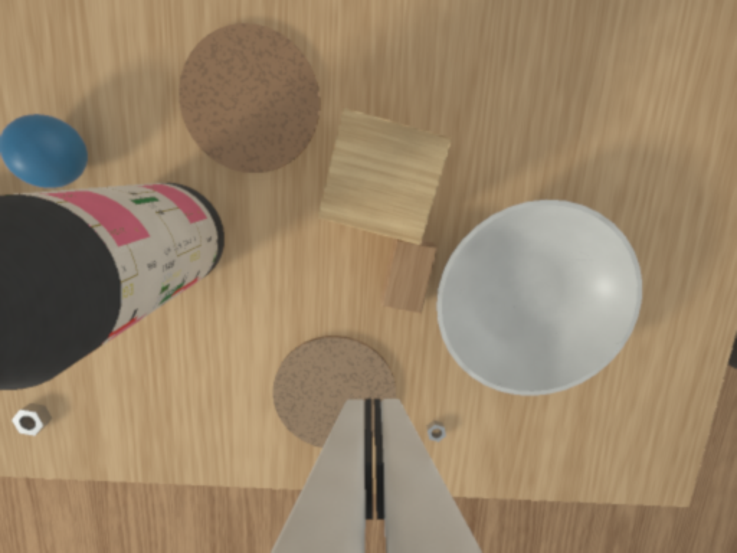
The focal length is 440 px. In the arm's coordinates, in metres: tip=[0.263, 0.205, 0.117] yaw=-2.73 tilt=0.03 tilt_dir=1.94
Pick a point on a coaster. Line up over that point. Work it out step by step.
Coaster: at (327, 385)
Where the gripper would land: (371, 293)
Error right in the picture ≈ -0.033 m
Error up in the picture ≈ -0.068 m
Picture right, in the arm's axes = (cos(yaw), sin(yaw)) = (cos(-2.73), sin(-2.73)) = (-0.916, -0.400)
Picture up, in the arm's axes = (-sin(yaw), cos(yaw)) = (0.400, -0.916)
Move = error right × picture right + error up × picture up = -0.033 × (-0.916, -0.400) + (-0.068) × (0.400, -0.916) = (0.003, 0.075) m
Target = tip + move = (0.263, 0.205) + (0.003, 0.075) = (0.266, 0.280) m
Distance to move = √(0.003² + 0.075²) = 0.075 m
Lined up before moving (within 0.02 m)? 0.075 ≥ 0.02, so no
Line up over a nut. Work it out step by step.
Nut: at (439, 434)
Where the gripper would land: (371, 293)
Error right in the picture ≈ 0.050 m
Error up in the picture ≈ -0.111 m
Picture right, in the arm's axes = (cos(yaw), sin(yaw)) = (cos(-2.73), sin(-2.73)) = (-0.916, -0.400)
Picture up, in the arm's axes = (-sin(yaw), cos(yaw)) = (0.400, -0.916)
Move = error right × picture right + error up × picture up = 0.050 × (-0.916, -0.400) + (-0.111) × (0.400, -0.916) = (-0.090, 0.082) m
Target = tip + move = (0.263, 0.205) + (-0.090, 0.082) = (0.173, 0.287) m
Distance to move = √((-0.090)² + 0.082²) = 0.122 m
Lined up before moving (within 0.02 m)? 0.122 ≥ 0.02, so no
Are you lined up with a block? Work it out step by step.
Block: at (408, 275)
Where the gripper would land: (371, 293)
Error right in the picture ≈ 0.024 m
Error up in the picture ≈ 0.018 m
Picture right, in the arm's axes = (cos(yaw), sin(yaw)) = (cos(-2.73), sin(-2.73)) = (-0.916, -0.400)
Picture up, in the arm's axes = (-sin(yaw), cos(yaw)) = (0.400, -0.916)
Move = error right × picture right + error up × picture up = 0.024 × (-0.916, -0.400) + 0.018 × (0.400, -0.916) = (-0.015, -0.026) m
Target = tip + move = (0.263, 0.205) + (-0.015, -0.026) = (0.248, 0.179) m
Distance to move = √((-0.015)² + (-0.026)²) = 0.030 m
Lined up (within 0.02 m)? 0.030 ≥ 0.02, so no
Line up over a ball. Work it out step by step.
Ball: at (43, 150)
Where the gripper would land: (371, 293)
Error right in the picture ≈ -0.183 m
Error up in the picture ≈ 0.098 m
Picture right, in the arm's axes = (cos(yaw), sin(yaw)) = (cos(-2.73), sin(-2.73)) = (-0.916, -0.400)
Picture up, in the arm's axes = (-sin(yaw), cos(yaw)) = (0.400, -0.916)
Move = error right × picture right + error up × picture up = -0.183 × (-0.916, -0.400) + 0.098 × (0.400, -0.916) = (0.207, -0.017) m
Target = tip + move = (0.263, 0.205) + (0.207, -0.017) = (0.470, 0.188) m
Distance to move = √(0.207² + (-0.017)²) = 0.208 m
Lined up before moving (within 0.02 m)? 0.208 ≥ 0.02, so no
